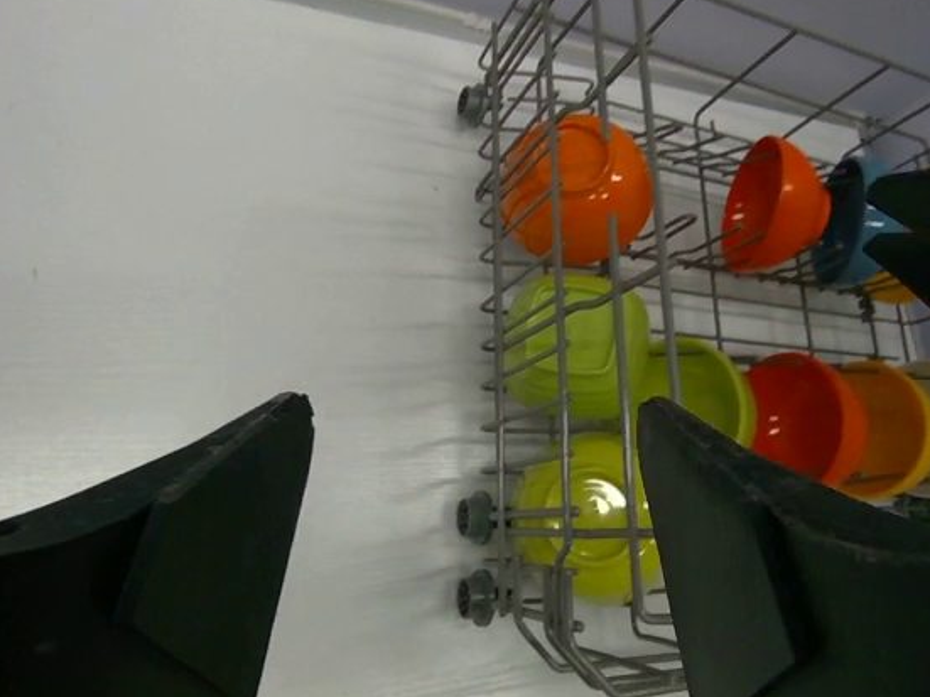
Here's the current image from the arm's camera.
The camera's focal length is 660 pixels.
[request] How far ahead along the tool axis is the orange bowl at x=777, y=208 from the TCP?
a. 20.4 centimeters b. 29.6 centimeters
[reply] b
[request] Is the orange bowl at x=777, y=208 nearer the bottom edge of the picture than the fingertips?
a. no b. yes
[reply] a
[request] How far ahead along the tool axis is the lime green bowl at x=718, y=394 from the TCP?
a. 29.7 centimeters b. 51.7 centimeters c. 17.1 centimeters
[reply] c
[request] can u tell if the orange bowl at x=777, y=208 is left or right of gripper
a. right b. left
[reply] a
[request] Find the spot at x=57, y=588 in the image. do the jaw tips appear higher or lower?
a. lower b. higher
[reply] b
